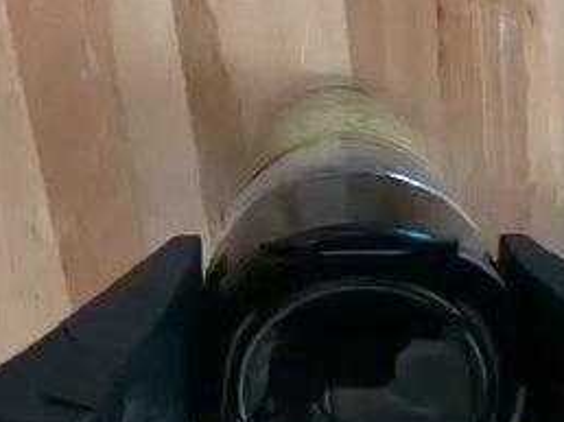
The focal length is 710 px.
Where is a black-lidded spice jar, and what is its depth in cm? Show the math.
Pixel: (350, 340)
Edges: (204, 306), (508, 306)
Size in pixels = 508 - 204 = 304 px
True size ≈ 3.7 cm
Distance from the camera = focal length · true size / size in pixels = 710 · 3.7 / 304 = 8.6 cm
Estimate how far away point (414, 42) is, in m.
0.180
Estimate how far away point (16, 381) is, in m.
0.062
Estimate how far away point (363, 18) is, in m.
0.179
